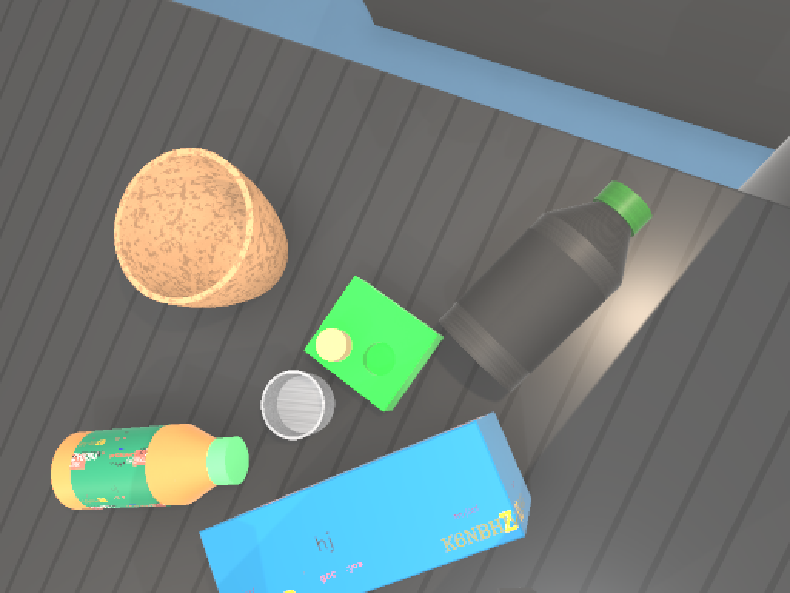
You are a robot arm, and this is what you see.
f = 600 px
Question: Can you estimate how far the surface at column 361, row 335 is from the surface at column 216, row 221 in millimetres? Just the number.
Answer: 141

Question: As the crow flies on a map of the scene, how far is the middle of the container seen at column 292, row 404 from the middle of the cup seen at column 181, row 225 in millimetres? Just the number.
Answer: 115

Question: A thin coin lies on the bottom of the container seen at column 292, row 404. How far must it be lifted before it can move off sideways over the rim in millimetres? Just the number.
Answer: 17

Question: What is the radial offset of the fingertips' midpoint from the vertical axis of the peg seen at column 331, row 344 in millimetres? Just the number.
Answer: 112

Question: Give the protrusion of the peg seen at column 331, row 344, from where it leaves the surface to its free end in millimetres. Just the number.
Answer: 10

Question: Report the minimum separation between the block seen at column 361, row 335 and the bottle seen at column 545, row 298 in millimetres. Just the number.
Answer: 7

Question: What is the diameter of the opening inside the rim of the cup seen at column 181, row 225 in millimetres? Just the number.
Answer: 85

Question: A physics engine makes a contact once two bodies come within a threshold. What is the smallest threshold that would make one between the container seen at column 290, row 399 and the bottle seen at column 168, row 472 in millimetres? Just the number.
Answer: 21

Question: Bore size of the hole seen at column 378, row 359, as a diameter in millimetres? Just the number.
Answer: 21

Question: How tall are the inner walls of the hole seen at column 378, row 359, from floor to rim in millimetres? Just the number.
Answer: 8

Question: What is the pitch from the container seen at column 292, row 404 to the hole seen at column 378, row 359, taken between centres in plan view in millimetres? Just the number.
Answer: 64

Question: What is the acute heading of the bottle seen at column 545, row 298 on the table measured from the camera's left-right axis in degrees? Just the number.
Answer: 44

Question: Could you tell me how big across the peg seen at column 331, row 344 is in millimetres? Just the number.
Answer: 20

